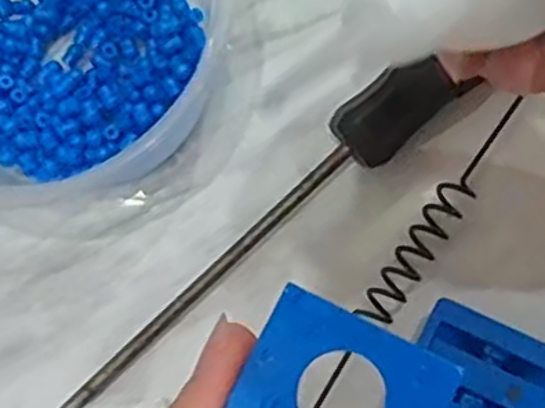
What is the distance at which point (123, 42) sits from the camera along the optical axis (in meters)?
0.28

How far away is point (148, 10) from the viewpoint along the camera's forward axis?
0.28 meters

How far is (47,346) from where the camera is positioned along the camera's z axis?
0.27 meters

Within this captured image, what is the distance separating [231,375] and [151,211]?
0.398 feet

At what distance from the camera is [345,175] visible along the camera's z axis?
27.0cm

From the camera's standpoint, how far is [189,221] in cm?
27.4

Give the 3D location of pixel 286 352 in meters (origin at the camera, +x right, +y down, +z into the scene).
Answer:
(0.003, 0.031, 0.166)

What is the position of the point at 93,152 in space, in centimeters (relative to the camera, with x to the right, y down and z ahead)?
(-5.7, -1.6, 27.2)

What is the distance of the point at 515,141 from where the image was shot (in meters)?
0.26

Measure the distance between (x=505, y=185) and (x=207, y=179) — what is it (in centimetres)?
9.9

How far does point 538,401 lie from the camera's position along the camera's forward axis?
227mm

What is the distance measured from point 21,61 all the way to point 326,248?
119 millimetres

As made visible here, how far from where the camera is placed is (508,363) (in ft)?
0.77

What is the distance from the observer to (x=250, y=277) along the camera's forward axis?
0.871 ft

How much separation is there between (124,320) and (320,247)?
6.7 centimetres

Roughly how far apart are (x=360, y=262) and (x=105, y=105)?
9.8 cm

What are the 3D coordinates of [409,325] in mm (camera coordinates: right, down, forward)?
(44, 39, 252)

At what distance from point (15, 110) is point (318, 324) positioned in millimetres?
156
